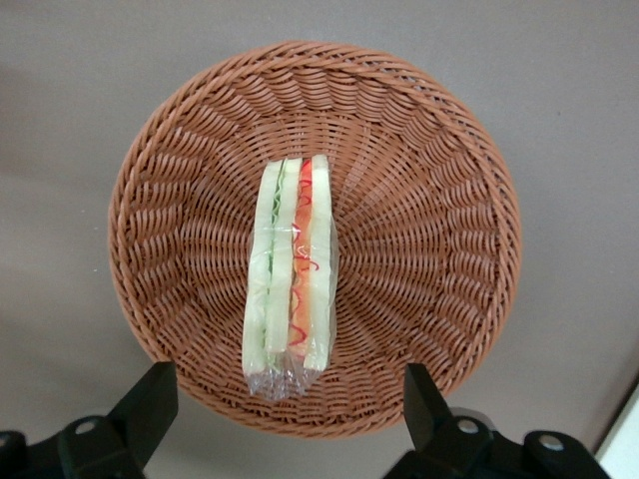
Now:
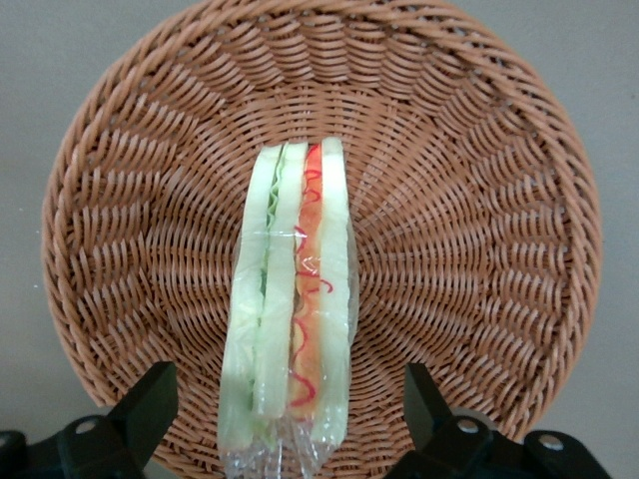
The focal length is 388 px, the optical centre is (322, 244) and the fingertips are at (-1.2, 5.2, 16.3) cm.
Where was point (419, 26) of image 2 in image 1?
[379, 77]
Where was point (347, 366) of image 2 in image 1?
[329, 319]
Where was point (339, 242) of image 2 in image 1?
[324, 235]
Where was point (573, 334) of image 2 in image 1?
[502, 299]
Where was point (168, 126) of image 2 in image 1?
[196, 147]
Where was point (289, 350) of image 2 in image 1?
[288, 309]
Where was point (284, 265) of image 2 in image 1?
[284, 252]
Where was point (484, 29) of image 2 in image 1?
[429, 78]
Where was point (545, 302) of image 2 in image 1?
[484, 276]
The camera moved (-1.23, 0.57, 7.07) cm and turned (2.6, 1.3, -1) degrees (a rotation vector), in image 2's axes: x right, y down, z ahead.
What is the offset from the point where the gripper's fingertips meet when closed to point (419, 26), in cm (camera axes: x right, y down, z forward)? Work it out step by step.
Same point in image 1: (379, 77)
Lens distortion: small
Without the rotation = (379, 77) rotated by (-2.6, -1.3, 1) degrees = (372, 99)
Shift in y = 99 − 26 = 73 px
Pixels from centre = 99 − 244 = -145 px
Depth = (focal length × move down − pixels from centre × move ahead) ÷ shift = (388 × 0.57 − (-145) × 7.07) ÷ 73 = (221.16 − (-1025.15)) ÷ 73 = 1246.31 ÷ 73 = 17.1 cm
Right of the camera = (x − centre x) × depth ÷ focal length = (419 − 322) × 17.1 ÷ 388 = 4.3 cm
Down from the camera = (y − centre y) × depth ÷ focal length = (26 − 244) × 17.1 ÷ 388 = -9.6 cm
From the fingertips = (right, down, depth) − fingertips = (4.3, -9.6, 17.1) − (-1.2, 5.2, 16.3) = (5.5, -14.8, 0.8) cm
If I closed now, would that point be between the fingertips? no
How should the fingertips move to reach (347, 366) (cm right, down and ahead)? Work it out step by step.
Same point in image 1: (329, 319)
Lens distortion: small
Without the rotation = (329, 319) rotated by (-2.6, -1.3, 1) degrees = (319, 337)
Shift in y = 337 − 366 = -29 px
Pixels from centre = 337 − 244 = 93 px
Depth = (focal length × move down − pixels from centre × move ahead) ÷ shift = (388 × 0.57 − 93 × 7.07) ÷ (-29) = (221.16 − 657.51) ÷ (-29) = -436.35 ÷ (-29) = 15.0 cm
Right of the camera = (x − centre x) × depth ÷ focal length = (347 − 322) × 15.0 ÷ 388 = 1.0 cm
Down from the camera = (y − centre y) × depth ÷ focal length = (366 − 244) × 15.0 ÷ 388 = 4.7 cm
From the fingertips = (right, down, depth) − fingertips = (1.0, 4.7, 15.0) − (-1.2, 5.2, 16.3) = (2.2, -0.5, -1.3) cm
If I closed now, would that point be between the fingertips? maybe
